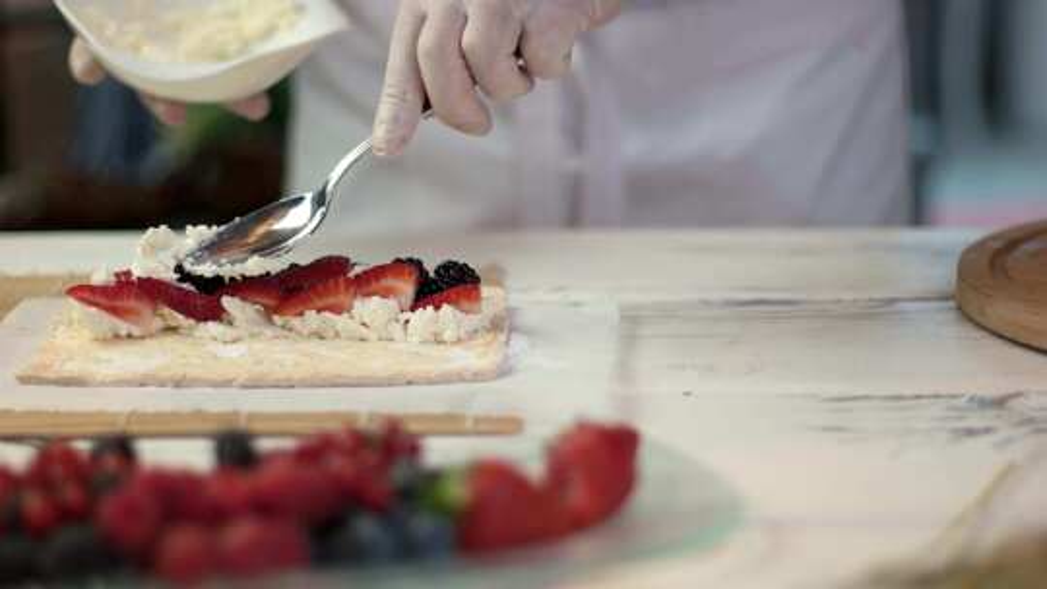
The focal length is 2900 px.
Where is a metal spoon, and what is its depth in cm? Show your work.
Position in the image: (278, 219)
Edges: (190, 268), (431, 115)
Apparent size = sqrt((431 - 190)**2 + (268 - 115)**2) = 285 px
Real size ~ 13.0 cm
Depth = focal length * real size / apparent size = 2900 * 13.0 / 285 = 132.3 cm
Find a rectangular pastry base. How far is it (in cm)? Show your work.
Position in the image: (264, 359)
Edges: (16, 374), (505, 355)
Apparent size = sqrt((505 - 16)**2 + (374 - 355)**2) = 489 px
Real size ~ 20.4 cm
Depth = focal length * real size / apparent size = 2900 * 20.4 / 489 = 121.0 cm
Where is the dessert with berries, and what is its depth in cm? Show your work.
Position in the image: (272, 324)
Edges: (55, 328), (505, 320)
Apparent size = sqrt((505 - 55)**2 + (328 - 320)**2) = 450 px
Real size ~ 19.3 cm
Depth = focal length * real size / apparent size = 2900 * 19.3 / 450 = 124.4 cm
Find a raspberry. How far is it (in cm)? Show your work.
Position in the image: (295, 491)
Edges: (253, 483), (340, 500)
Apparent size = sqrt((340 - 253)**2 + (500 - 483)**2) = 89 px
Real size ~ 2.9 cm
Depth = focal length * real size / apparent size = 2900 * 2.9 / 89 = 94.5 cm
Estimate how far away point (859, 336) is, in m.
1.271
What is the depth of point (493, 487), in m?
0.949
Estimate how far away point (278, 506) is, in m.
0.929
